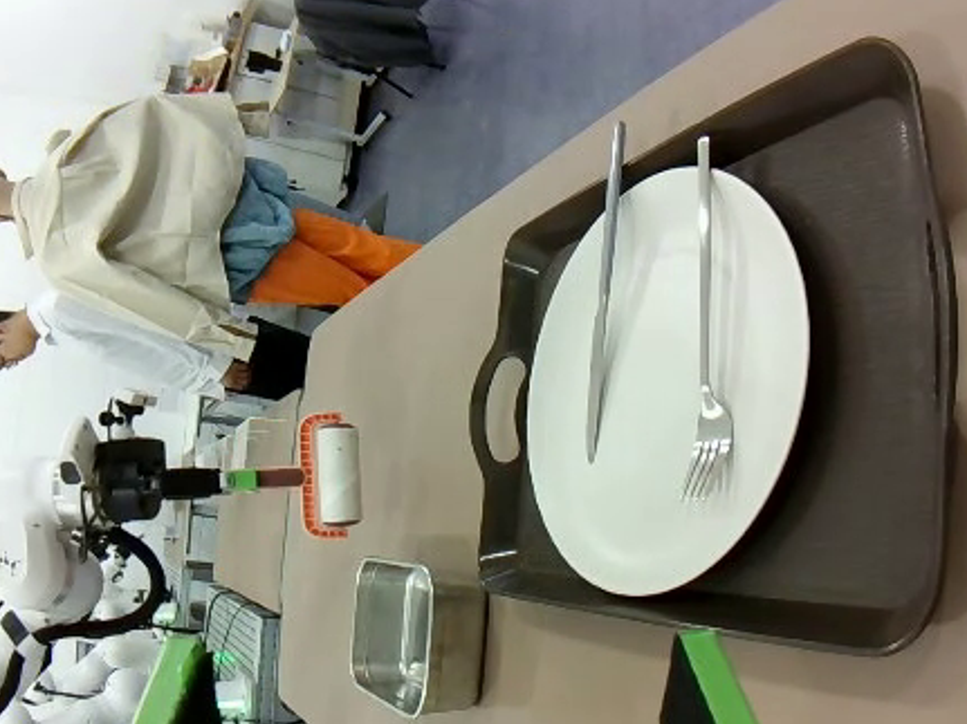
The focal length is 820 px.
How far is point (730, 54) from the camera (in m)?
0.476
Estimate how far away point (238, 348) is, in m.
1.965
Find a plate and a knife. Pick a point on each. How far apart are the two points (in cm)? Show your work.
Plate: pixel (624, 530), depth ≈ 49.0 cm
Knife: pixel (620, 131), depth ≈ 50.7 cm
Offset across the image ≈ 25.9 cm
Depth offset = 50.7 − 49.0 = 1.7 cm
Straight-line distance = √(offset across the image² + depth offset²) = √(25.9² + 1.7²) = 26.0 cm
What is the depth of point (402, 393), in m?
0.904
